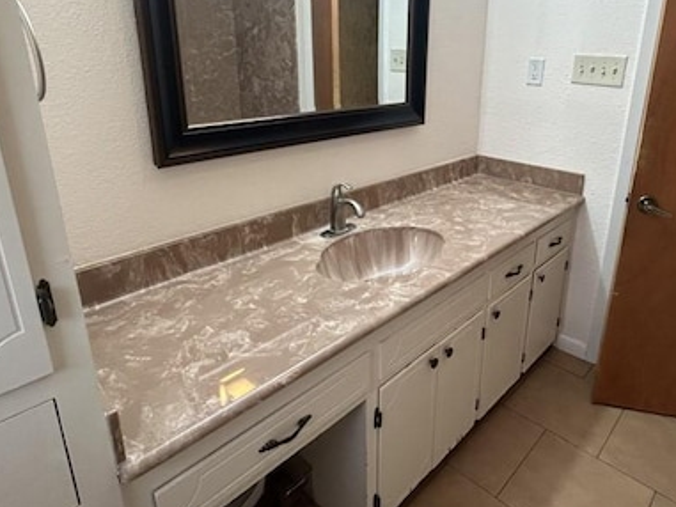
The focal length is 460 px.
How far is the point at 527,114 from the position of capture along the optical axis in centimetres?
186

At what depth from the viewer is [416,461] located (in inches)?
55.9

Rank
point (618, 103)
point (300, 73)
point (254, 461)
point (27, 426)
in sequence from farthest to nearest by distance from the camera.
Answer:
point (618, 103), point (300, 73), point (254, 461), point (27, 426)

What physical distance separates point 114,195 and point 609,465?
176 cm

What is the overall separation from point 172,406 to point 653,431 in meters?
1.74

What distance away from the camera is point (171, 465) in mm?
852

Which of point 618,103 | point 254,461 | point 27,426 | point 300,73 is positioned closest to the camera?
point 27,426

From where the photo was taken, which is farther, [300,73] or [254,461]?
[300,73]

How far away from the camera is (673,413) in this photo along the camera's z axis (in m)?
1.74

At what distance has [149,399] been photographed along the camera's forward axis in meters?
0.90

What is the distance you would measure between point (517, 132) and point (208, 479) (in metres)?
1.72

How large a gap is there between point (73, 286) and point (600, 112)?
1812mm

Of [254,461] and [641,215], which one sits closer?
[254,461]

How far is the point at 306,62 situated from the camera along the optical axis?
1.33m

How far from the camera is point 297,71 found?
1324 millimetres

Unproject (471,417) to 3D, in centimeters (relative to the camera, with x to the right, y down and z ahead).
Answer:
(47, 55, 161)

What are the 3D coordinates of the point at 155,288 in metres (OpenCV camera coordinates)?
(-0.45, 0.07, 1.26)

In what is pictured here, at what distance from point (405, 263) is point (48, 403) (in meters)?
1.13

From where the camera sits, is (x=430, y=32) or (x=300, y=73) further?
(x=430, y=32)

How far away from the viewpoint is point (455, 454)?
66.3 inches

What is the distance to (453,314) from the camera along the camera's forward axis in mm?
1333

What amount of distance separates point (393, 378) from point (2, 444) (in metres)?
0.79

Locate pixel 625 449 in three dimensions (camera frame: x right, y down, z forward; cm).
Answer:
(105, 70, 163)
